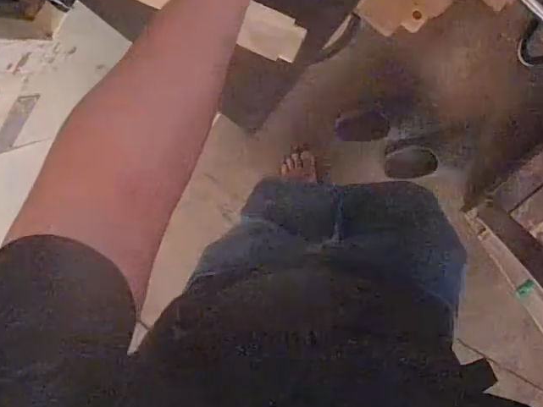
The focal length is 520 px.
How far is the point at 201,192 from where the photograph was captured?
135.7 centimetres

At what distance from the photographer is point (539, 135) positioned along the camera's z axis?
1216 mm

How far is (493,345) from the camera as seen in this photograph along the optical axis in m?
1.509

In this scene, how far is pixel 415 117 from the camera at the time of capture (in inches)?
49.97

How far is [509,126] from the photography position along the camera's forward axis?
1.224 metres
